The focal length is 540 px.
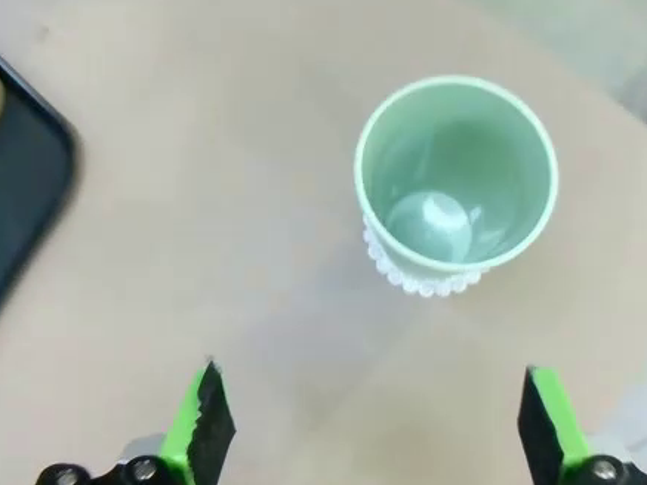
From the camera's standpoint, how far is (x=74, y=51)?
43.9 cm

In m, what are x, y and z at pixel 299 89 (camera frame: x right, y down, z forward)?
(-0.019, -0.119, 0.406)

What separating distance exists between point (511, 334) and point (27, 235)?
0.391 m

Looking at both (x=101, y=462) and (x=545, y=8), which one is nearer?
(x=101, y=462)

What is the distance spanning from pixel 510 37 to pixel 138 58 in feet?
1.026

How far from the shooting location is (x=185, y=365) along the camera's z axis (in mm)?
380

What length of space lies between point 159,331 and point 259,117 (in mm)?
179

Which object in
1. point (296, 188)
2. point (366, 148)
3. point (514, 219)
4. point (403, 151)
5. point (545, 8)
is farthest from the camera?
point (545, 8)

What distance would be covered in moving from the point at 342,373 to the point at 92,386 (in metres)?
0.196

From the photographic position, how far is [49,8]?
0.454 metres

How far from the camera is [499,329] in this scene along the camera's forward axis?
36.0 centimetres

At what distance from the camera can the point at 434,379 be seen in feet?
1.181

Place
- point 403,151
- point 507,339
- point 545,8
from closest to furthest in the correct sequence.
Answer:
point 403,151 < point 507,339 < point 545,8

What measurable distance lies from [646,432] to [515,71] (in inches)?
45.10

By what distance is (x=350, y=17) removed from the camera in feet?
1.356

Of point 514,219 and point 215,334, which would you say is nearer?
point 514,219

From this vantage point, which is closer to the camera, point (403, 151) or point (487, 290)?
point (403, 151)

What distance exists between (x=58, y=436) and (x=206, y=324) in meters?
0.164

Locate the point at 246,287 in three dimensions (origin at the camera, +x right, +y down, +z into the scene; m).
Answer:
(-0.056, 0.032, 0.384)

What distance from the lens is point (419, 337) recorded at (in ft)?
1.199

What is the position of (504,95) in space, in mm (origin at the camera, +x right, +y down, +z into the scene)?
(79, -65, 222)

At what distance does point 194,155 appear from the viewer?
1.331ft

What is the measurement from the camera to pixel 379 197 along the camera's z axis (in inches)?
12.03
